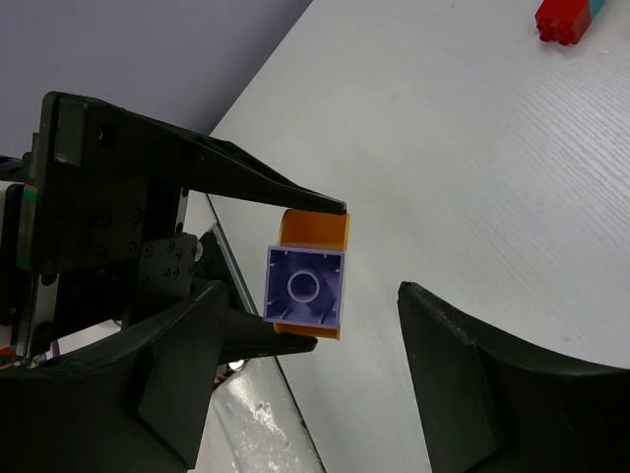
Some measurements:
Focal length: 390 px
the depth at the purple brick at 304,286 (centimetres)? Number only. 16.7
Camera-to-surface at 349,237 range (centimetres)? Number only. 42.2
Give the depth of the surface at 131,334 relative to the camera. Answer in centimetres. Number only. 9.2
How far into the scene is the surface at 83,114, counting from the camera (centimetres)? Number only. 11.8
